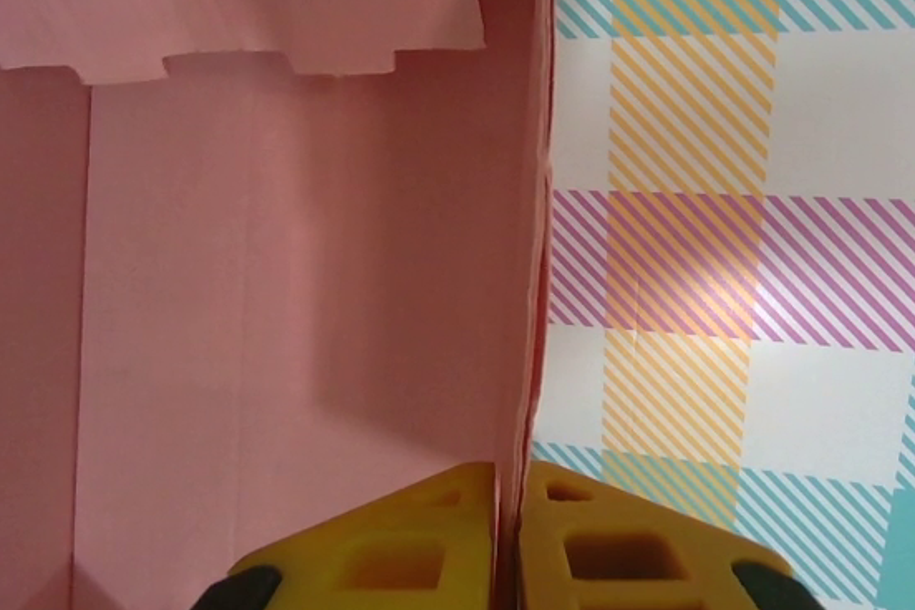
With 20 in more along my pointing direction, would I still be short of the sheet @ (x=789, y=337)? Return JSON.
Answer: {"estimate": false}
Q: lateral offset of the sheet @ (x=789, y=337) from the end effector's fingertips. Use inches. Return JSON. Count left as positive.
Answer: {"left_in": -6.7}
